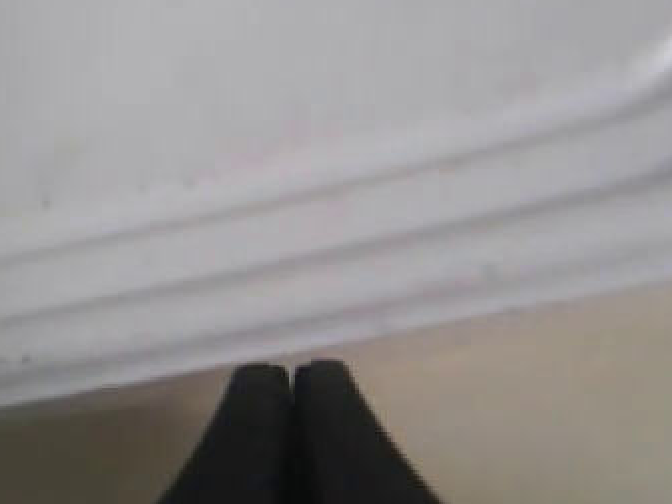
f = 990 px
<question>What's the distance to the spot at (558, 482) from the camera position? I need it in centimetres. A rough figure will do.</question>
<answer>It's roughly 14cm from the lens.</answer>
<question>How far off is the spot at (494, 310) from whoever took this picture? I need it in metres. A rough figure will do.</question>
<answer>It's 0.15m away.</answer>
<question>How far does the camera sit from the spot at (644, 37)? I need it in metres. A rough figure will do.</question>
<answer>0.15m.</answer>
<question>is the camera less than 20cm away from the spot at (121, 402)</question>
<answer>yes</answer>
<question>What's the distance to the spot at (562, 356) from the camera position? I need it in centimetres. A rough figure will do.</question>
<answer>The camera is 15cm from the spot at (562, 356).</answer>
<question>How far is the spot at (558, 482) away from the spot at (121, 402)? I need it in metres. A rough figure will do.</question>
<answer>About 0.07m, straight-line.</answer>
